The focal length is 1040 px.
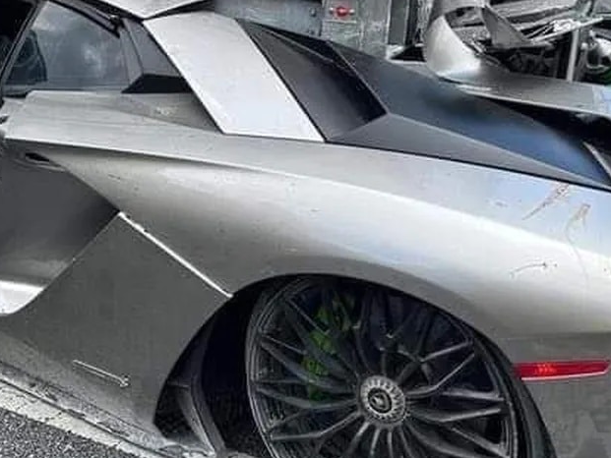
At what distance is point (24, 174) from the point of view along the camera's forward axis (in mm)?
2705

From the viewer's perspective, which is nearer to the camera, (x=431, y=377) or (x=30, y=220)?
(x=431, y=377)

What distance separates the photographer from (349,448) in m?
2.48

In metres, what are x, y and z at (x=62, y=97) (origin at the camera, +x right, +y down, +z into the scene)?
(-0.66, -0.35, 2.74)

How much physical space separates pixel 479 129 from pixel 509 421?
25.8 inches

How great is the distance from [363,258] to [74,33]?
1.18 m

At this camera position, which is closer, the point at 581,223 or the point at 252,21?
the point at 581,223

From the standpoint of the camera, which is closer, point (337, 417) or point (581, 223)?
point (581, 223)

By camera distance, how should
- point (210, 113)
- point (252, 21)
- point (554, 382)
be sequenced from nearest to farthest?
point (554, 382) → point (210, 113) → point (252, 21)

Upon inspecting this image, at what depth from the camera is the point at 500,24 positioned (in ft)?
8.63

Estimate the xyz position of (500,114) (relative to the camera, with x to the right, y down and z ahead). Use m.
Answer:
(0.46, -0.28, 2.51)

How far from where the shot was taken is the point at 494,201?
219cm

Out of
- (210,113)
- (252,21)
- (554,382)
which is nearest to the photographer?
(554,382)

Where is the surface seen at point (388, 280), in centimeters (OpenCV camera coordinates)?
(17, 11, 219)

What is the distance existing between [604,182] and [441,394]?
573 millimetres

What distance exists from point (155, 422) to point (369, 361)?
0.75 metres

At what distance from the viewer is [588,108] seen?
240cm

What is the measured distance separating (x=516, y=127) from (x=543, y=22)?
58cm

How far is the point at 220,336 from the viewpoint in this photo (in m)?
2.70

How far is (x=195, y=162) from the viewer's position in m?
2.41

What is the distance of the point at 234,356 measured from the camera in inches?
110

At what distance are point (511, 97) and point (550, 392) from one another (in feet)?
2.49

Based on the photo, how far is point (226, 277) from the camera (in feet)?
7.78
